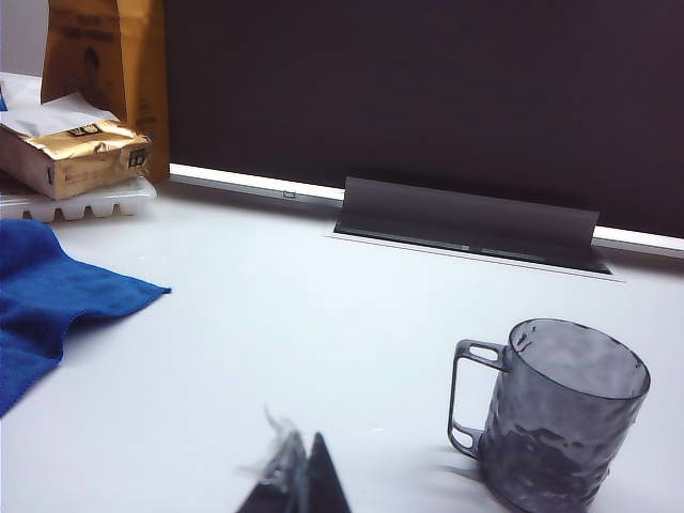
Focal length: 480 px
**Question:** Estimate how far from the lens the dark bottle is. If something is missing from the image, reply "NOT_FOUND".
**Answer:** NOT_FOUND

**Question:** Does the gap between the lens and the surface at x=589, y=171 exceed 100 centimetres? (Y/N)
**Answer:** N

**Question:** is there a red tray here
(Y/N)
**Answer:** N

